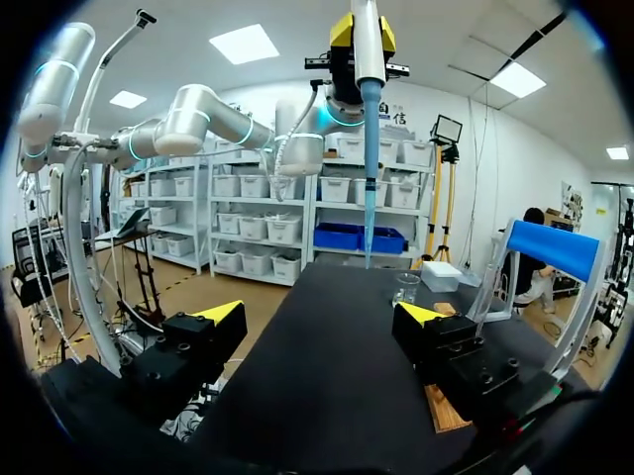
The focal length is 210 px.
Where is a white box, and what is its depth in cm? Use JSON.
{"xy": [335, 187], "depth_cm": 192.7}
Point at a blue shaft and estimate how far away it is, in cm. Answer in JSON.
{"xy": [370, 86], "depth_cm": 13.0}
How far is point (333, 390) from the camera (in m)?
0.242
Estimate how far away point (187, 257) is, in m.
2.442
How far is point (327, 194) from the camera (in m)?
1.960
